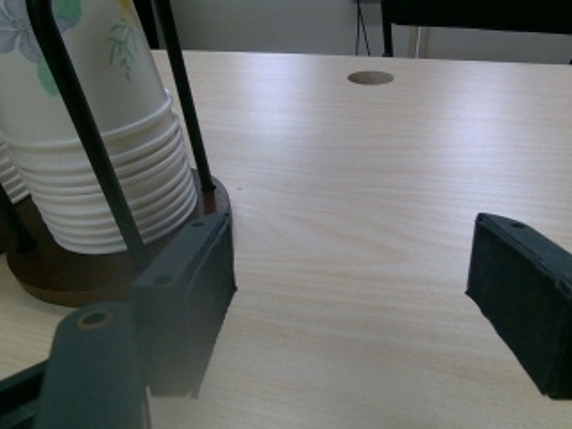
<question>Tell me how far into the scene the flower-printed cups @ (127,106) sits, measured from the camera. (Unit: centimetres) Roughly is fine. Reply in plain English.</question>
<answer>The flower-printed cups @ (127,106) has a depth from the camera of 16cm.</answer>
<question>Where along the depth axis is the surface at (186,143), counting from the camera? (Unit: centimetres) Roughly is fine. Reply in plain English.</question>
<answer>The estimated depth of the surface at (186,143) from the camera is 30cm.</answer>
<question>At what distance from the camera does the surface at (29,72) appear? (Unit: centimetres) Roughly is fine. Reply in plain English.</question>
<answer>From the viewpoint of this photo, the surface at (29,72) is 14cm away.</answer>
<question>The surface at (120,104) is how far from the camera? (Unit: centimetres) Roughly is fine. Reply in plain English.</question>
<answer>The camera sees the surface at (120,104) at a depth of 16cm.</answer>
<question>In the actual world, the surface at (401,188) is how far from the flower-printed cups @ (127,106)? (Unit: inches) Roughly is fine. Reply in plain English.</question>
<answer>The distance from the surface at (401,188) to the flower-printed cups @ (127,106) is 6in.</answer>
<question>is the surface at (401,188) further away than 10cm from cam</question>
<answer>Yes.</answer>
